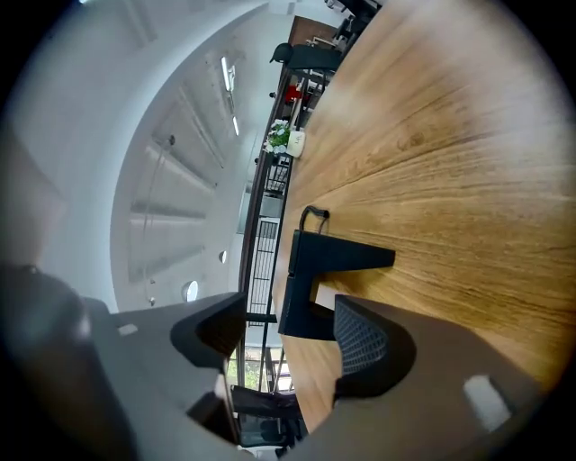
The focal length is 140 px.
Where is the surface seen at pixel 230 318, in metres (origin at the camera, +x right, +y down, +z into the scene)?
(-0.036, 0.053, 0.070)

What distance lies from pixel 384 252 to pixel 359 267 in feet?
0.102

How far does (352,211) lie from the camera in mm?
200

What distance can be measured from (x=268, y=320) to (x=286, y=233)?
2.397 ft

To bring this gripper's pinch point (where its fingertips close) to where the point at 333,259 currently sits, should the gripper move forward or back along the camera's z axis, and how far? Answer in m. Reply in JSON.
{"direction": "forward", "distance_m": 0.021}

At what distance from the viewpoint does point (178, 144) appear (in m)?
2.647

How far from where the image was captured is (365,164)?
0.585 ft

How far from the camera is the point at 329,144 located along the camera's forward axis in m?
0.313

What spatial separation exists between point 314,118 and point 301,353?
2.639 ft

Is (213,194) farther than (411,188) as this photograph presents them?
Yes

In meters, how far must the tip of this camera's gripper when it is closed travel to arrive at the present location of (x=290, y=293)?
0.026

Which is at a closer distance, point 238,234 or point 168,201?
point 168,201

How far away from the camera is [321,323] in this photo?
128mm

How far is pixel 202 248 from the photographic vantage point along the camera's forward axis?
5.439 metres

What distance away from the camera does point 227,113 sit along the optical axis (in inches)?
154.88

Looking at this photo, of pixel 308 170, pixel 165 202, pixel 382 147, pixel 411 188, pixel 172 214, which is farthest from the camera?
pixel 172 214

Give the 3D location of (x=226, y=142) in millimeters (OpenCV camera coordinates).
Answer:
(-2743, -3757, 4943)

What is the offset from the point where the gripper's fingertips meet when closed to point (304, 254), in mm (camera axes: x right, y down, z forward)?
(21, -29, 23)

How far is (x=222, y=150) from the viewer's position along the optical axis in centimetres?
506.6

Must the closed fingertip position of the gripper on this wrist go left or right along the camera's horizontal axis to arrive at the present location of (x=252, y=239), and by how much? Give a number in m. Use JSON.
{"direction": "left", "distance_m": 0.246}

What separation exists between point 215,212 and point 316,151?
634.8 centimetres

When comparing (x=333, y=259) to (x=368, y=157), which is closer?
(x=333, y=259)

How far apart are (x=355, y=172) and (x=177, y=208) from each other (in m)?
4.924

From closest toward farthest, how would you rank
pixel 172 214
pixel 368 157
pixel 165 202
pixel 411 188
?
pixel 411 188, pixel 368 157, pixel 165 202, pixel 172 214

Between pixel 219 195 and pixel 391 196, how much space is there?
6.647 meters

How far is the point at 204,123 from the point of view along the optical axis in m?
3.253

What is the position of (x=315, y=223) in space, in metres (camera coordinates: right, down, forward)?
(0.063, -0.016, 0.335)
